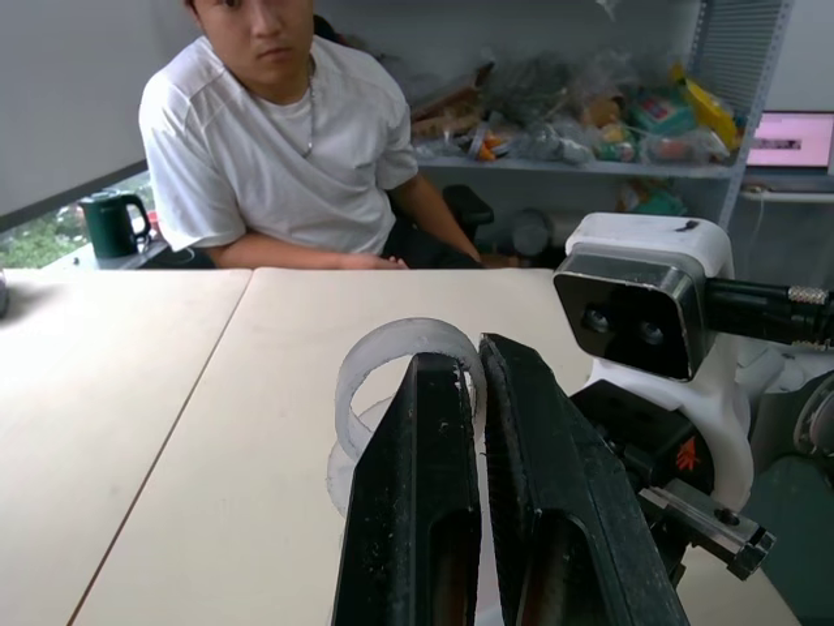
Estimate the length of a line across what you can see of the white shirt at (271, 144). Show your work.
Actual size ≈ 45.3 cm
Edge pixels: (143, 142), (410, 147)
Apparent size = sqrt((410 - 143)^2 + (147 - 142)^2) = 267 px
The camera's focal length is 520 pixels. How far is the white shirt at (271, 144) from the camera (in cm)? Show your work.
Distance from the camera = focal length * actual size / apparent size = 520 * 45.3 / 267 = 88.2 cm
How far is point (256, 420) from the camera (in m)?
0.400
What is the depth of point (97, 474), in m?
0.343
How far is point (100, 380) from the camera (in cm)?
43.3
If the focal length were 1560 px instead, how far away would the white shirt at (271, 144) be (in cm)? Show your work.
Distance from the camera = focal length * actual size / apparent size = 1560 * 45.3 / 267 = 264.7 cm
